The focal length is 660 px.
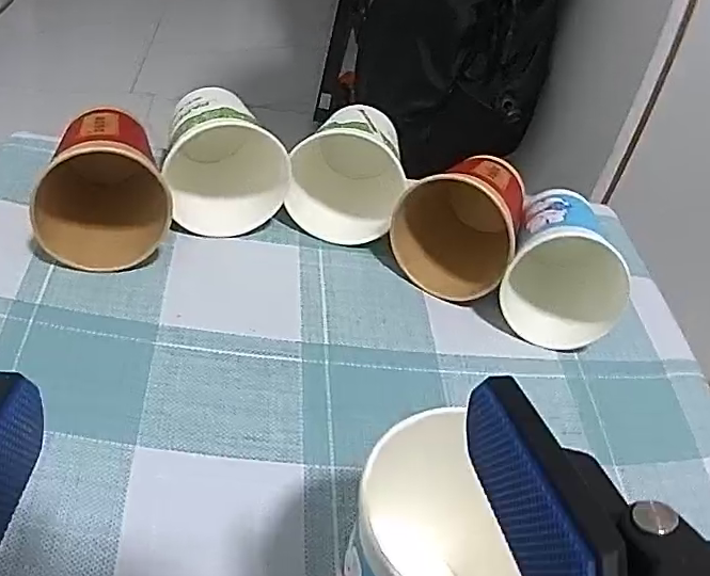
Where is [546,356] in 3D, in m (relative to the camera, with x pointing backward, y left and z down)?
(-0.359, -0.108, 0.040)

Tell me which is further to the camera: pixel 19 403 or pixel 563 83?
pixel 563 83

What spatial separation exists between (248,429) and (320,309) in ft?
0.289

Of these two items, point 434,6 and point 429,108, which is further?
point 429,108

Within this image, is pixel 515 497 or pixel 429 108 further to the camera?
pixel 429 108

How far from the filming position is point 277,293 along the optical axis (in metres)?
0.349

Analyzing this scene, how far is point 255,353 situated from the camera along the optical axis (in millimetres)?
314

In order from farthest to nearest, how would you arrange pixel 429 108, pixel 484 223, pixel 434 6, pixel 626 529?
pixel 429 108, pixel 434 6, pixel 484 223, pixel 626 529

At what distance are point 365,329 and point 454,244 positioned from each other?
9.3cm

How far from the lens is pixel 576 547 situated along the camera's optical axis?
0.078 metres

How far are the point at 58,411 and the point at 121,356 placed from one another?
4.2 cm

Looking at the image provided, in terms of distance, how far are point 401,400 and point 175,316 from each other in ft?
0.389

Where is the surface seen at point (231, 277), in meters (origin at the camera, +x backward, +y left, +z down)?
(-0.349, 0.066, -0.005)

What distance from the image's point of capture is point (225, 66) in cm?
148.2

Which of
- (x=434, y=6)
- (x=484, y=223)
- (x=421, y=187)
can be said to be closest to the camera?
(x=421, y=187)

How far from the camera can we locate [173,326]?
12.32 inches

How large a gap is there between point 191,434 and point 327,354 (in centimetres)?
8.3

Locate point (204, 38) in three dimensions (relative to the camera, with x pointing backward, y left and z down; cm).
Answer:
(-158.3, 38.0, -64.3)

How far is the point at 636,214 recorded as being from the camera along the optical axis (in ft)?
1.953

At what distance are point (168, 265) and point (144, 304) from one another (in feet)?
0.108

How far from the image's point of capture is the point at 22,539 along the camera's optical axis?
0.212 meters

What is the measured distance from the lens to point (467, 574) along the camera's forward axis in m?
0.237

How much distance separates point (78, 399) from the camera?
26.6 centimetres
